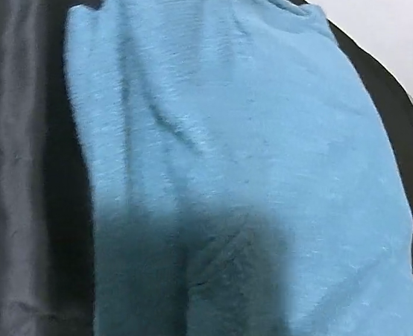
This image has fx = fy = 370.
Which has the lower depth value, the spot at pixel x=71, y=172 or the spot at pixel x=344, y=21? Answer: The spot at pixel x=71, y=172.
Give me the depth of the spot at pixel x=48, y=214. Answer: Roughly 15.2 cm.
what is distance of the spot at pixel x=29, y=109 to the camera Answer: Roughly 16.4 cm.
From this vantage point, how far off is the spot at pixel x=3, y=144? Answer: Roughly 15.0 cm.
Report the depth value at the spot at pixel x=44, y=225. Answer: Roughly 14.9 cm.
